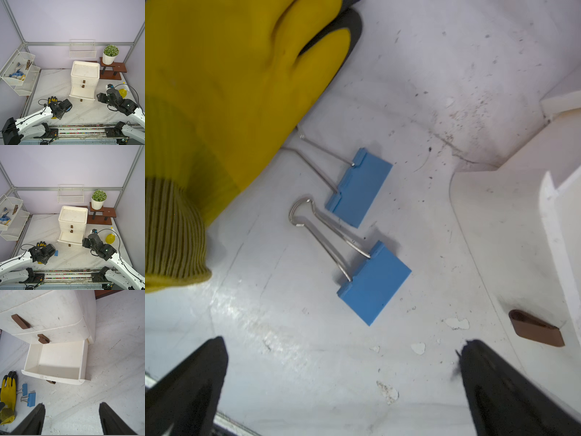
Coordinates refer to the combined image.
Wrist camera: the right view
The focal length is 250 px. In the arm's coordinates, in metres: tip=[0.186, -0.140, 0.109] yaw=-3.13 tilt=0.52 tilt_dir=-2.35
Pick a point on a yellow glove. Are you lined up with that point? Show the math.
Yellow glove: at (193, 94)
Going straight down, the gripper lands at: (300, 272)
Gap right in the image ≈ -0.058 m
Gap up in the image ≈ 0.106 m
Image right, in the arm's axes = (cos(yaw), sin(yaw)) = (cos(-3.13), sin(-3.13)) = (-1.000, -0.012)
Image up, in the arm's axes = (-sin(yaw), cos(yaw)) = (0.012, -1.000)
Move = gap right × image right + gap up × image up = -0.058 × (-1.000, -0.012) + 0.106 × (0.012, -1.000) = (0.059, -0.105) m
Goal = tip + move = (0.186, -0.140) + (0.059, -0.105) = (0.245, -0.245) m
Length of the move = √(0.059² + (-0.105)²) = 0.120 m
Lined up (within 0.02 m)? 0.120 ≥ 0.02, so no
